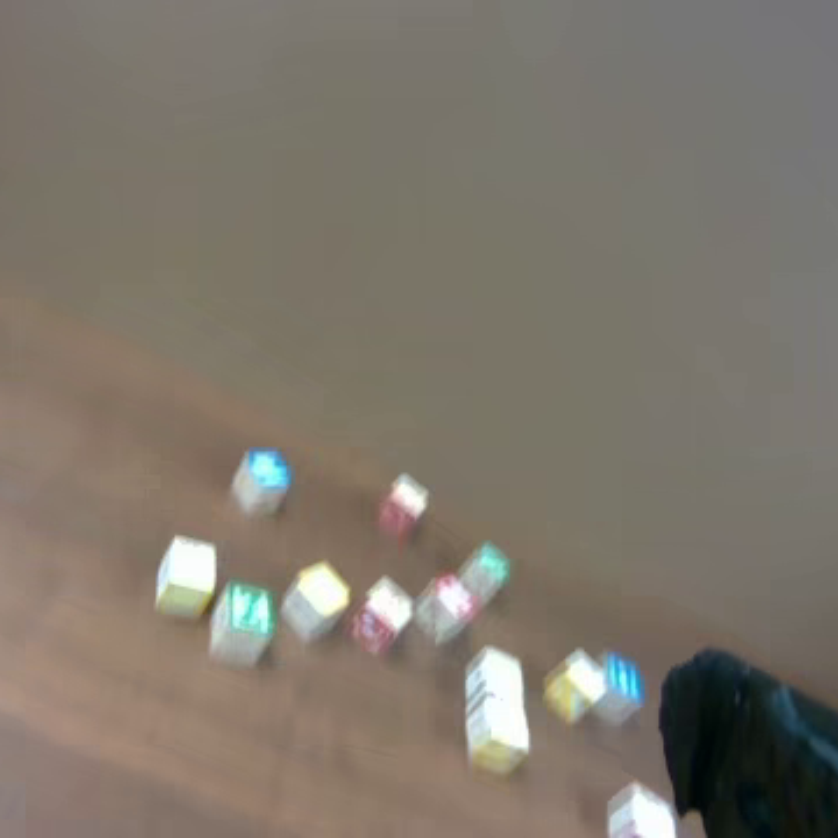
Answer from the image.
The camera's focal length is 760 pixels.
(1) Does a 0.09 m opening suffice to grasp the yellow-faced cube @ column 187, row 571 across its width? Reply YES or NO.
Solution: YES
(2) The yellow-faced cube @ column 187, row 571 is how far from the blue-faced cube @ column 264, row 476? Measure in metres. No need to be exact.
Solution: 0.13
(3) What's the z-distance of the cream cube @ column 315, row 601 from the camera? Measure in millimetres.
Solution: 509
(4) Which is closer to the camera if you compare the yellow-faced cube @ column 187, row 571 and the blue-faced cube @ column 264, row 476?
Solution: yellow-faced cube
